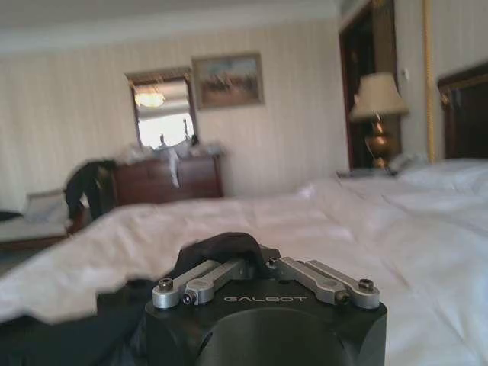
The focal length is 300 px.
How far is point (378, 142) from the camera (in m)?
2.32
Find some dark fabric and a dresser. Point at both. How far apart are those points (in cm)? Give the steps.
Dark fabric: pixel (81, 183), depth ≈ 282.4 cm
Dresser: pixel (142, 182), depth ≈ 317.5 cm
Difference in the image plane ≈ 46.9 cm
Depth difference = 317.5 − 282.4 = 35.1 cm
Straight-line distance = √(difference in the image plane² + depth difference²) = √(46.9² + 35.1²) = 58.6 cm
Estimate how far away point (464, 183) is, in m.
1.30
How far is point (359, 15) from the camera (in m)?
2.92
